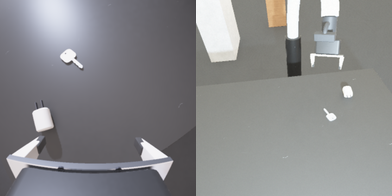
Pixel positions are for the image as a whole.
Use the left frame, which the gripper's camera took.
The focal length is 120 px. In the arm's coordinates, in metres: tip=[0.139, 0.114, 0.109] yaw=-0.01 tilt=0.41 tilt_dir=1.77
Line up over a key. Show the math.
Key: pixel (70, 57)
Spot straight below the gripper: (94, 133)
Error right in the image ~ -0.050 m
Error up in the image ~ 0.146 m
Image right, in the arm's axes = (cos(yaw), sin(yaw)) = (cos(-0.01), sin(-0.01)) = (1.000, -0.010)
Image up, in the arm's axes = (-sin(yaw), cos(yaw)) = (0.010, 1.000)
Move = error right * image right + error up * image up = -0.050 * (1.000, -0.010) + 0.146 * (0.010, 1.000) = (-0.049, 0.146) m
Target = tip + move = (0.139, 0.114) + (-0.049, 0.146) = (0.090, 0.260) m
Length of the move = sqrt((-0.049)**2 + 0.146**2) = 0.154 m
Lined up before moving (within 0.02 m)? 0.154 >= 0.02, so no
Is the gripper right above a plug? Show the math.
Plug: pixel (42, 118)
Spot straight below the gripper: (94, 133)
Error right in the image ~ -0.086 m
Error up in the image ~ 0.024 m
Image right, in the arm's axes = (cos(yaw), sin(yaw)) = (cos(-0.01), sin(-0.01)) = (1.000, -0.010)
Image up, in the arm's axes = (-sin(yaw), cos(yaw)) = (0.010, 1.000)
Move = error right * image right + error up * image up = -0.086 * (1.000, -0.010) + 0.024 * (0.010, 1.000) = (-0.086, 0.025) m
Target = tip + move = (0.139, 0.114) + (-0.086, 0.025) = (0.053, 0.139) m
Length of the move = sqrt((-0.086)**2 + 0.025**2) = 0.090 m
Lined up (within 0.02 m)? 0.090 >= 0.02, so no
